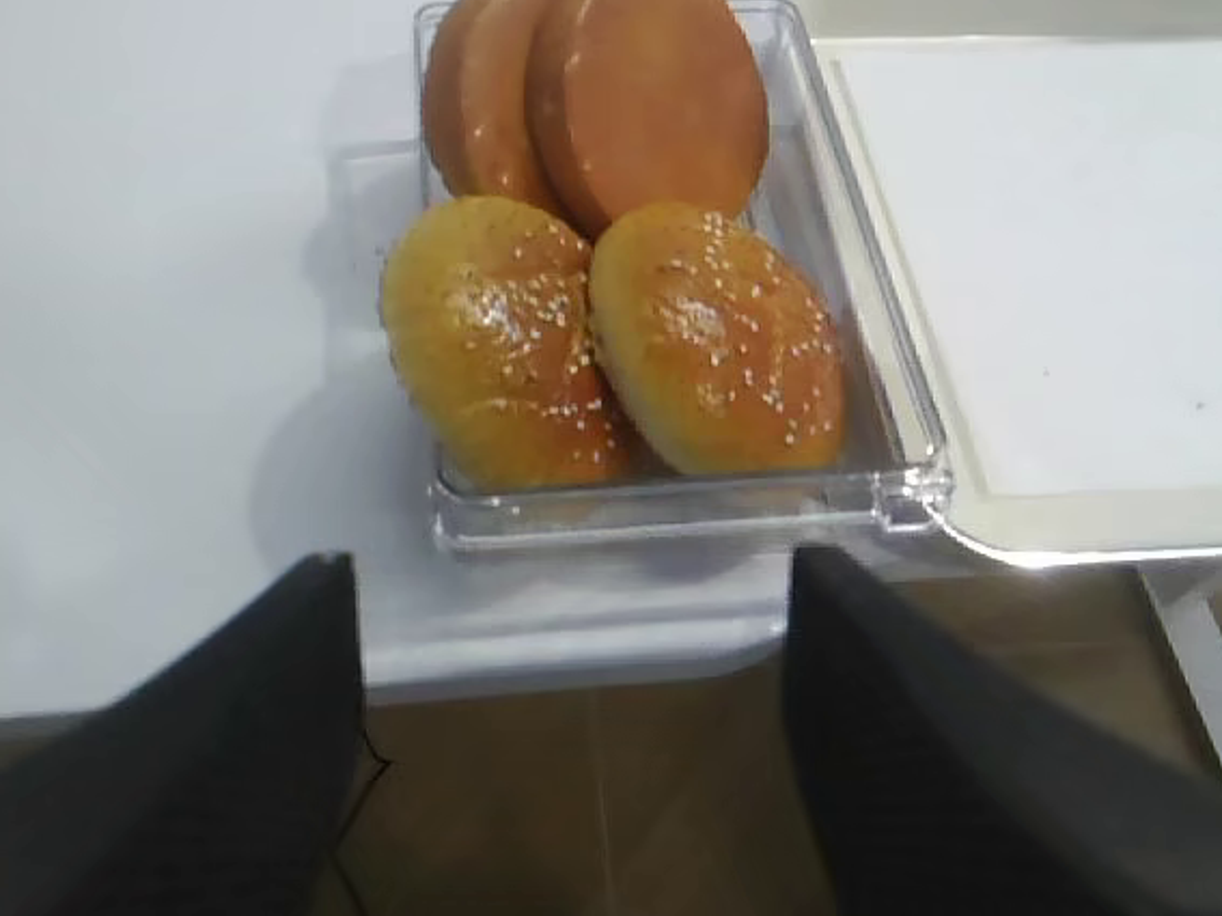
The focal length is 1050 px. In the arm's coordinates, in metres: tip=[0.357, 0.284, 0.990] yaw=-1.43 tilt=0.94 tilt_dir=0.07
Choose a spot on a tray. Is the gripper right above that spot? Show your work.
Tray: at (889, 475)
Spot straight below the gripper: (508, 893)
Offset right in the image ≈ 0.095 m
Offset up in the image ≈ 0.091 m
Image right, in the arm's axes = (cos(yaw), sin(yaw)) = (cos(-1.43), sin(-1.43)) = (0.140, -0.990)
Image up, in the arm's axes = (-sin(yaw), cos(yaw)) = (0.990, 0.140)
Move = offset right × image right + offset up × image up = 0.095 × (0.140, -0.990) + 0.091 × (0.990, 0.140) = (0.103, -0.081) m
New position = tip + move = (0.357, 0.284) + (0.103, -0.081) = (0.460, 0.203) m
Length of the move = √(0.103² + (-0.081)²) = 0.131 m
Lined up (within 0.02 m)? 0.131 ≥ 0.02, so no
